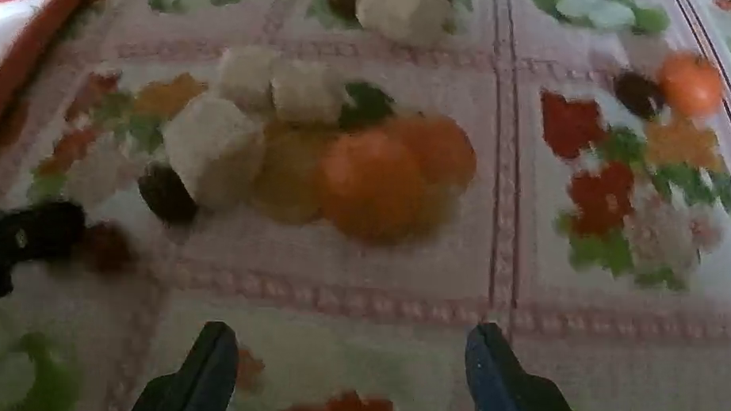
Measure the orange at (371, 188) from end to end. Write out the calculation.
True size ≈ 3.7 cm
Opposite edges: (369, 241), (375, 130)
Size in the image = √((375 - 369)² + (241 - 130)²) = 111 px
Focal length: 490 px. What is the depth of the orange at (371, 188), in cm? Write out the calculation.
Distance = focal length × true size / size in the image = 490 × 3.7 / 111 = 16.3 cm
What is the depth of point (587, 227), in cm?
16.1
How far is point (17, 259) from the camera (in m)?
0.143
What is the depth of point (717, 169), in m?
0.165
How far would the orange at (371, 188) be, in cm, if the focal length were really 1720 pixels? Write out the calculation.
Distance = focal length × true size / size in the image = 1720 × 3.7 / 111 = 57.3 cm
